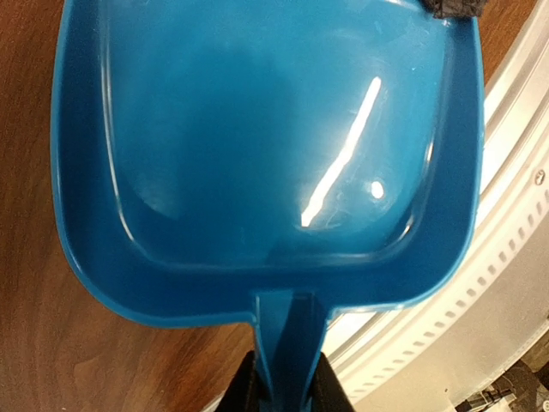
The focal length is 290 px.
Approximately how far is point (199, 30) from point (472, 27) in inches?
3.43

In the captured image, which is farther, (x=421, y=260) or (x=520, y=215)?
(x=520, y=215)

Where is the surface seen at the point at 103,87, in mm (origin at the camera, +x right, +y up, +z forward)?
(-50, 35, 65)

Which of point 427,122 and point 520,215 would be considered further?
point 520,215

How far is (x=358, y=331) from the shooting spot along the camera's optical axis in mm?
160

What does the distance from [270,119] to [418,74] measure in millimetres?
52

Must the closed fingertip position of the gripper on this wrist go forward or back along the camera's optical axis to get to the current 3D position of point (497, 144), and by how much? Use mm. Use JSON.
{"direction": "forward", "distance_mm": 22}

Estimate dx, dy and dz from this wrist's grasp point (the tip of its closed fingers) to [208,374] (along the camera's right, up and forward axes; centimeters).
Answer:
(-4.6, -4.5, 6.2)

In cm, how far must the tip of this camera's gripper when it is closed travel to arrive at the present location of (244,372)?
2.9

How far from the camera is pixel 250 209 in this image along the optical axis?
0.084m

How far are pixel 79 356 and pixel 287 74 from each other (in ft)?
0.594

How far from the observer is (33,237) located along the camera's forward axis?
0.291 feet

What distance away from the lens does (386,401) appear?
0.244m

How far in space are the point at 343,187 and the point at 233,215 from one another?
0.113ft

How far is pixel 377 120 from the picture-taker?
8.4 centimetres

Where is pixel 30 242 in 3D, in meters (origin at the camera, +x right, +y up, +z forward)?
(-0.105, -0.012, 0.089)

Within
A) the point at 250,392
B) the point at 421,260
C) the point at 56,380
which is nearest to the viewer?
the point at 250,392

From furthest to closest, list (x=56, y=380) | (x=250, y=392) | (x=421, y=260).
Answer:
(x=56, y=380), (x=421, y=260), (x=250, y=392)

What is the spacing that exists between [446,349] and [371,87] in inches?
9.38

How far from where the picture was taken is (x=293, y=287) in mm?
79

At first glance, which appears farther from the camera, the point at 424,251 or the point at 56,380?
the point at 56,380

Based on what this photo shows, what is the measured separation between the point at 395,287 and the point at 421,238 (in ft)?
0.072

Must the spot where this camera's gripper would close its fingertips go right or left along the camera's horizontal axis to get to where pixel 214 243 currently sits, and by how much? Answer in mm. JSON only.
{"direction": "left", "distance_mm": 21}

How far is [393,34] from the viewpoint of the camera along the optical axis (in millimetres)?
75

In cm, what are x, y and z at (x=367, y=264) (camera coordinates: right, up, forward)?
(2.9, -1.7, 9.2)

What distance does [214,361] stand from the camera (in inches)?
5.87

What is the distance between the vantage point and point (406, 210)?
9.3 cm
